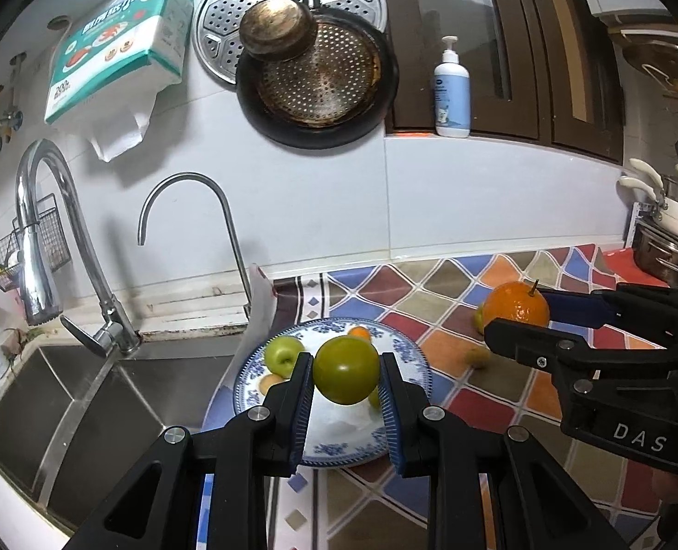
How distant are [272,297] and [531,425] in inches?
15.88

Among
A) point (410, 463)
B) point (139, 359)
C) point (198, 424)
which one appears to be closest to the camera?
point (410, 463)

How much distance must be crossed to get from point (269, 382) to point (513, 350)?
0.247 metres

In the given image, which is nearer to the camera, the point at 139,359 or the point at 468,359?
the point at 468,359

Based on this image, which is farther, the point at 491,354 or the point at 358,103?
the point at 358,103

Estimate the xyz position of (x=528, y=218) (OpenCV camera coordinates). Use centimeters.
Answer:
(37.4, -11.7, 46.4)

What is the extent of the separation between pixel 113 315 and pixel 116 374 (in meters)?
0.103

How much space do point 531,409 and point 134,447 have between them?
0.469 m

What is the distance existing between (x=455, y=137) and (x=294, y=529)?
1.813 ft

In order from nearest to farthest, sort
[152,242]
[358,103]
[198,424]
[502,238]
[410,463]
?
[410,463], [198,424], [358,103], [152,242], [502,238]

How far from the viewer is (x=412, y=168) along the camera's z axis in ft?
1.364

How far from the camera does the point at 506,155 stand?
40.8 centimetres

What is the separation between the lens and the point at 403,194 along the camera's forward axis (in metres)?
0.434

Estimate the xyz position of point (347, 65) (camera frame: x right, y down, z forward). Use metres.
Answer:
(0.009, -0.277, 0.299)

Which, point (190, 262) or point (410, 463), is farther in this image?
point (190, 262)

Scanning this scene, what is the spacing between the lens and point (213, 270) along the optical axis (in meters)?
0.467

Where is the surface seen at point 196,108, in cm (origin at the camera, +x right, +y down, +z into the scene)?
(-22.0, -25.8, 34.2)

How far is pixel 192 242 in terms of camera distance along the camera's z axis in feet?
1.445

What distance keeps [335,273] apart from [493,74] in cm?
51.7

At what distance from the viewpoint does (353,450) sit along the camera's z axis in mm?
215

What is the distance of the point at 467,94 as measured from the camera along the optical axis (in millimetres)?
366

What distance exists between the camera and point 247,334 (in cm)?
33.5

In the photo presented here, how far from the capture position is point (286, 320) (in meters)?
0.418
